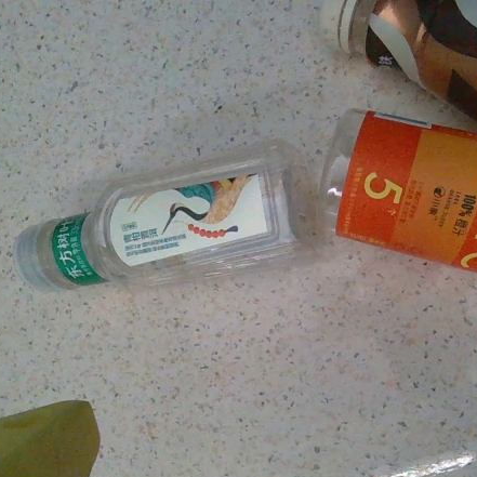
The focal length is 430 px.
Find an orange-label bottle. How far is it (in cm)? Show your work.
Location: (453, 197)
Edges: (430, 259), (462, 131)
Size in pixels = √((462 - 430)² + (259 - 131)²) = 132 px
Physical size ≈ 5.3 cm
Distance = focal length · physical size / size in pixels = 430 · 5.3 / 132 = 17.3 cm
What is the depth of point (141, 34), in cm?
25.6
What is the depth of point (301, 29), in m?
0.233
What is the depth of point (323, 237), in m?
0.233
